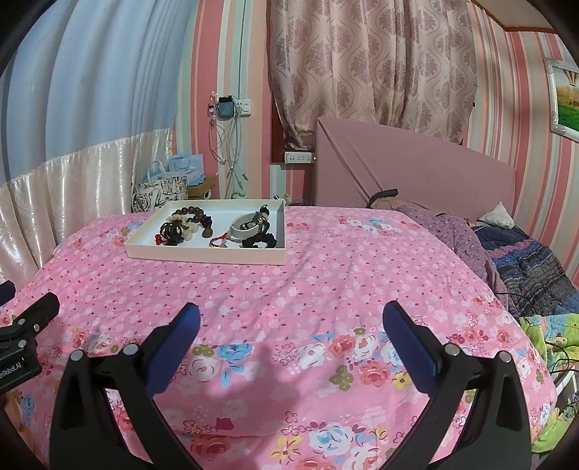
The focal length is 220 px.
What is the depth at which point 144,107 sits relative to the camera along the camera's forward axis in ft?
2.175

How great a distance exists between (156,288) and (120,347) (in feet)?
0.415

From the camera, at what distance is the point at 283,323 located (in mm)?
277

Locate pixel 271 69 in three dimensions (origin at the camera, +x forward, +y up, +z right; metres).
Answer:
(0.883, 0.842, -0.093)

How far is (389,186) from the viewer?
3.769ft

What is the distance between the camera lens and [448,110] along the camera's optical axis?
1030mm

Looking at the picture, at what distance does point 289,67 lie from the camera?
0.853 metres

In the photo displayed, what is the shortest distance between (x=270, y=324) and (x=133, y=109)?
80.5cm

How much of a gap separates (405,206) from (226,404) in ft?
3.553

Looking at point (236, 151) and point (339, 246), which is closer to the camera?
point (339, 246)

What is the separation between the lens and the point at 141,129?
2.226ft

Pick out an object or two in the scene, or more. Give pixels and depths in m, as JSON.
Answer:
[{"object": "white tray", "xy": [206, 255], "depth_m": 0.376}]

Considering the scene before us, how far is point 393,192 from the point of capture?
44.62 inches

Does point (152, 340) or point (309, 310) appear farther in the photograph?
point (309, 310)

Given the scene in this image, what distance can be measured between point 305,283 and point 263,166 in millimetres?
966

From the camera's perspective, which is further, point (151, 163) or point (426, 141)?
point (426, 141)

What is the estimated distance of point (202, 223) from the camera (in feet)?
1.616

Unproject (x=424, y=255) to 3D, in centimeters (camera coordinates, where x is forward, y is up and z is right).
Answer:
(41.8, -4.0, 28.9)
